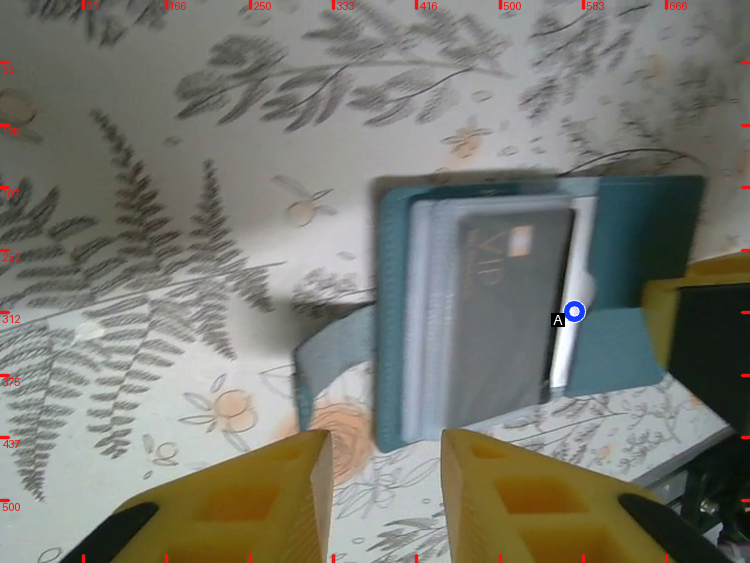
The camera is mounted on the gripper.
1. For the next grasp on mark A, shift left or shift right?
right
